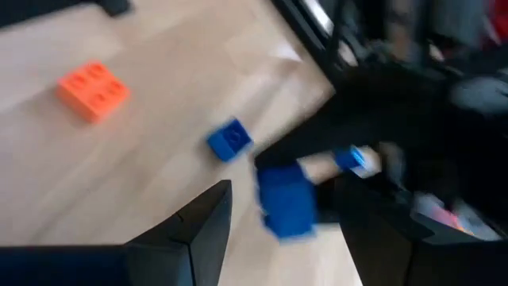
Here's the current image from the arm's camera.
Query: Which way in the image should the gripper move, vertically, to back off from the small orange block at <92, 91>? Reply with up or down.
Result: down
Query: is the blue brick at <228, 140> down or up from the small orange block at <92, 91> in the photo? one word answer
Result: down
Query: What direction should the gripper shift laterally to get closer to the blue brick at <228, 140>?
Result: left
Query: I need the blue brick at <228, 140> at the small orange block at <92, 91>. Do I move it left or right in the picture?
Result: left
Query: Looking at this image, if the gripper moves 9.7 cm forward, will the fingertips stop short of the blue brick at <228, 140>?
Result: yes
